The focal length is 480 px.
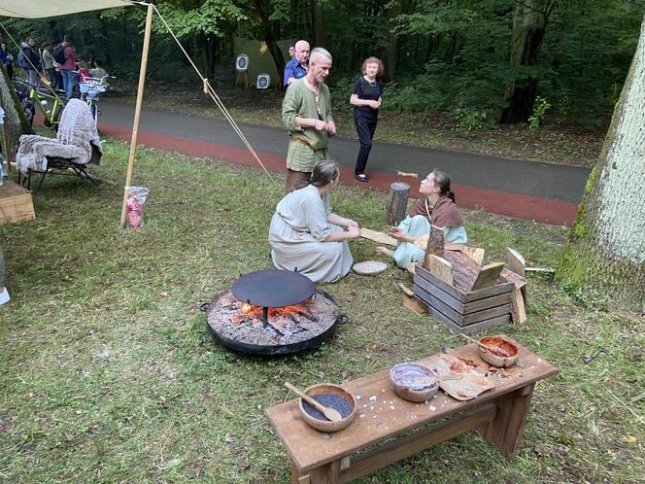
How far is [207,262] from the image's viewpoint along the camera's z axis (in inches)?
191

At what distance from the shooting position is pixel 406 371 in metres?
2.48

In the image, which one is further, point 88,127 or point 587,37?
point 587,37

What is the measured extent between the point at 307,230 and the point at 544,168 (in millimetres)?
6207

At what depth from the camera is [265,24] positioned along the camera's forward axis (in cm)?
1501

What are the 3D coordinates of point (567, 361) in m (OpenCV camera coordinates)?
(1.81, 0.88, 3.54)

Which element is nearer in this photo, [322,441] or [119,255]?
[322,441]

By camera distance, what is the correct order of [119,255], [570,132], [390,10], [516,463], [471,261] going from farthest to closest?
[390,10]
[570,132]
[119,255]
[471,261]
[516,463]

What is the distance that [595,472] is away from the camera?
2709 mm

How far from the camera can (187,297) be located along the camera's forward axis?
13.9 feet

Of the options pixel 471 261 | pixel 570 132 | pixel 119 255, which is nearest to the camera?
pixel 471 261

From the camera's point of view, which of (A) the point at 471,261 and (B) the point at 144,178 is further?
(B) the point at 144,178

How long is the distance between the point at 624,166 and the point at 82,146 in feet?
20.5

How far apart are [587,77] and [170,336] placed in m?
12.1

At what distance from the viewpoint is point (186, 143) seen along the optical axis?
33.6 ft

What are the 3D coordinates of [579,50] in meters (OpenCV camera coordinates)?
(6.27, -4.68, 11.71)

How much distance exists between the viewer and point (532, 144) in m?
10.2

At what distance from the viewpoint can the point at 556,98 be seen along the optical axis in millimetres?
11734

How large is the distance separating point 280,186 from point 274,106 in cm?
778

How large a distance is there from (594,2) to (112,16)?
45.7 ft

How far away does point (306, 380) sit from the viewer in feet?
10.6

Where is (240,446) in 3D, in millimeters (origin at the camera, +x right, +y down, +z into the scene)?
(-472, 1176, 2762)

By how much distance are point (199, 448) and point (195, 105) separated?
13.6m
